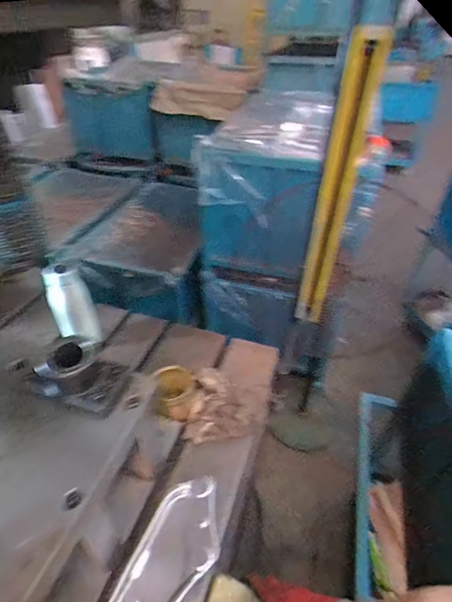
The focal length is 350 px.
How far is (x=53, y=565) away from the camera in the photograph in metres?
0.35

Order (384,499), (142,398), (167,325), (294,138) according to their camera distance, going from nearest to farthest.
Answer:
(142,398)
(167,325)
(384,499)
(294,138)

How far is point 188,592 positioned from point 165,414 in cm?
26.3

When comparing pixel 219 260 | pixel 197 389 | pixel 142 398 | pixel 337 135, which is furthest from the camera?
pixel 219 260

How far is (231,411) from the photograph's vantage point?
0.70 meters

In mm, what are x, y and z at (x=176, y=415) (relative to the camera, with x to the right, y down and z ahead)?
(-96, 220, 677)

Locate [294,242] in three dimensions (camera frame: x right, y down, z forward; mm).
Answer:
(307, -263, 1565)

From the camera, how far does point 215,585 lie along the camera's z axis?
530 millimetres

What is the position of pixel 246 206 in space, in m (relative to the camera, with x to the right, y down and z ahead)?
(0.094, -0.439, 1.640)

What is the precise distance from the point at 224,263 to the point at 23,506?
1639 mm

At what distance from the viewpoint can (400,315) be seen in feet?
4.65

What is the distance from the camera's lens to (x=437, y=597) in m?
0.36

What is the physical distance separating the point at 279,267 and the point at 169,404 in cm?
117.2

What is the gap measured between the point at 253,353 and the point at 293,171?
0.82 meters

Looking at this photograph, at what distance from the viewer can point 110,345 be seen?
94.3 centimetres

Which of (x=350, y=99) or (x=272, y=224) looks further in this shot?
(x=272, y=224)

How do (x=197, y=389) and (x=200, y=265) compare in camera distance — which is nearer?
(x=197, y=389)

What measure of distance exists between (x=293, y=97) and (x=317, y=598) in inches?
88.62

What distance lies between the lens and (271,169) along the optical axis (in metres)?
1.43

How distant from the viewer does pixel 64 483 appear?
1.418 feet

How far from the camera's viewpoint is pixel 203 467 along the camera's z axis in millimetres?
668

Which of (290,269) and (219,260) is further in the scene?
(219,260)

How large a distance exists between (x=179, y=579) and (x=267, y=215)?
135.1 cm
